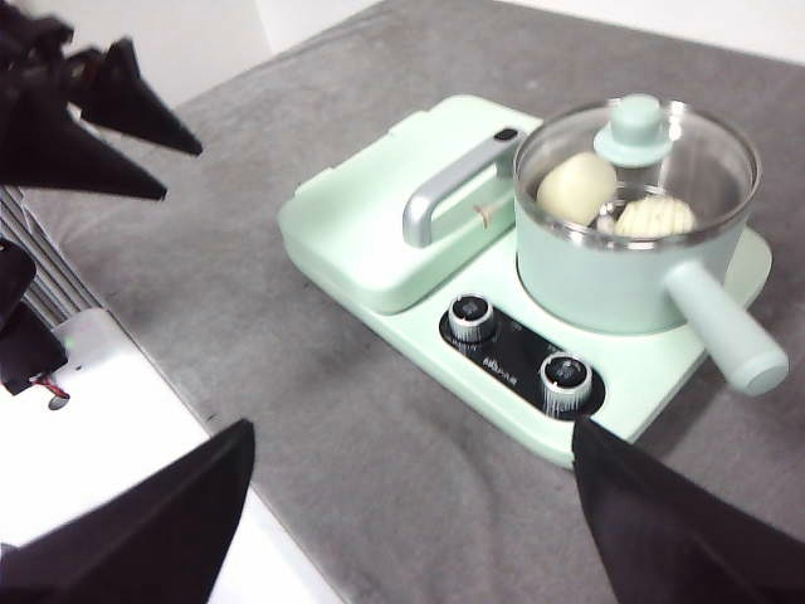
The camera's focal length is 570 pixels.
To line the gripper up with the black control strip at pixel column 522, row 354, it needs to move 78 millimeters right.
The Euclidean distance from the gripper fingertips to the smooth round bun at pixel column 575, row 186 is 334 millimeters.
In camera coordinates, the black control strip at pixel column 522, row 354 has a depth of 404 millimeters.
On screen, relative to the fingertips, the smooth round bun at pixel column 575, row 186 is higher.
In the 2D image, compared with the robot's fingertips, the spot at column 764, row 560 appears lower.
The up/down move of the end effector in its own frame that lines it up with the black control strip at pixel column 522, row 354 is 110 millimeters down.
